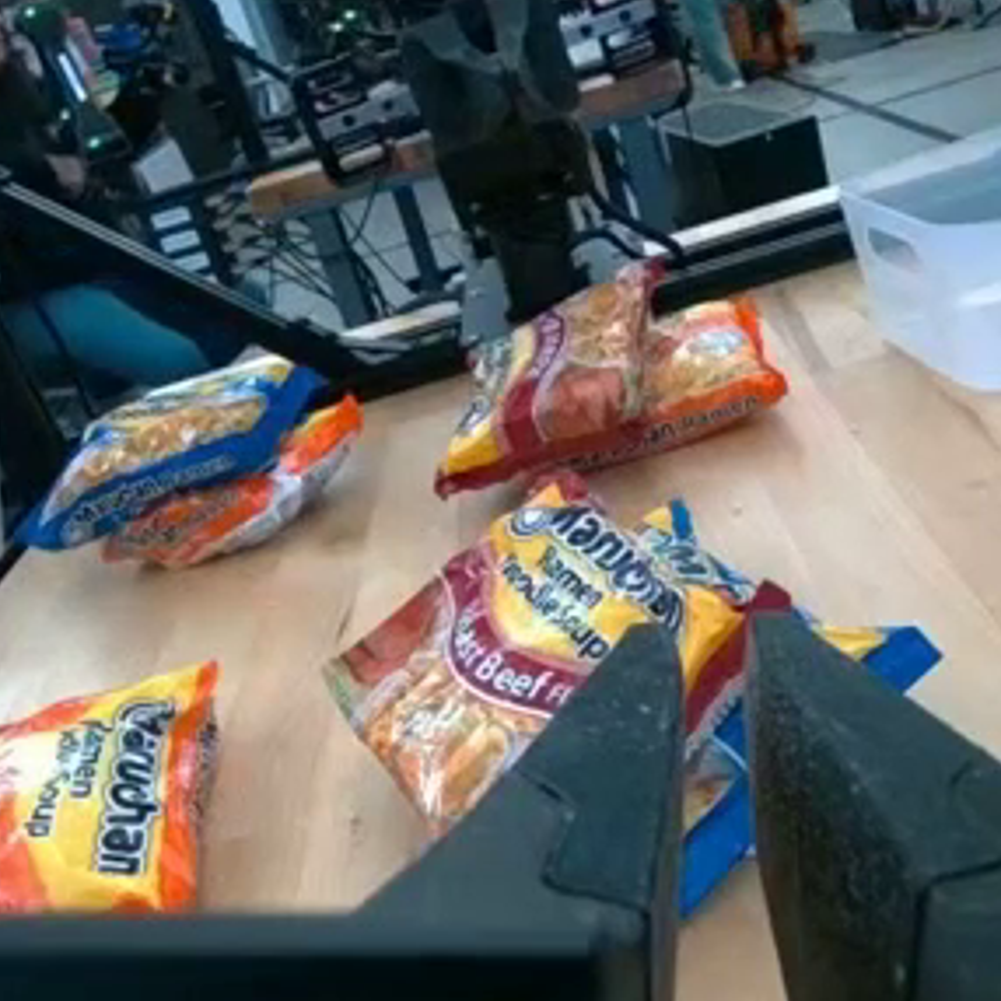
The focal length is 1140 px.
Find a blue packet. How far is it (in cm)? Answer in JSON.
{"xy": [194, 435], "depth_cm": 56.8}
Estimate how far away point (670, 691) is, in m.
0.089
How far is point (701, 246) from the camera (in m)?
0.772
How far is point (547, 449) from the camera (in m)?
0.524
